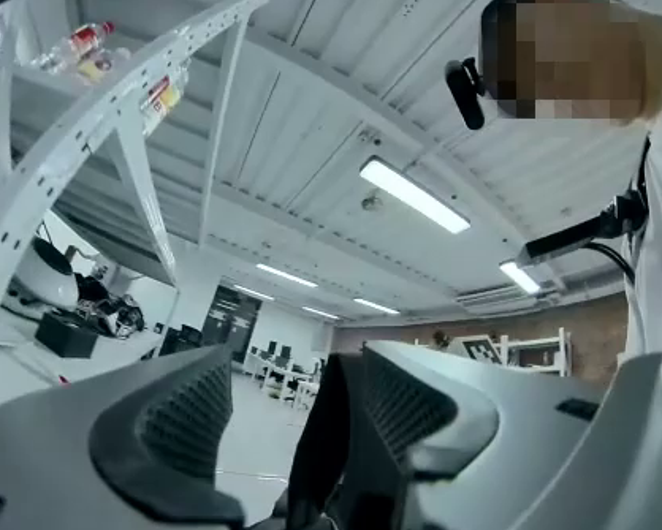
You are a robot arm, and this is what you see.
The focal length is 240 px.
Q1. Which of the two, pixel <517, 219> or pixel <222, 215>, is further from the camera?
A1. Pixel <222, 215>.

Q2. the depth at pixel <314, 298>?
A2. 5.74 m.

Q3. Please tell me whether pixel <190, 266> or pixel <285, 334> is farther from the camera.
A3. Pixel <285, 334>.

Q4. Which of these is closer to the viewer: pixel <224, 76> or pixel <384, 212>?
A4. Pixel <224, 76>.

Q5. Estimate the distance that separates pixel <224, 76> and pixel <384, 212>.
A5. 2.62 m.

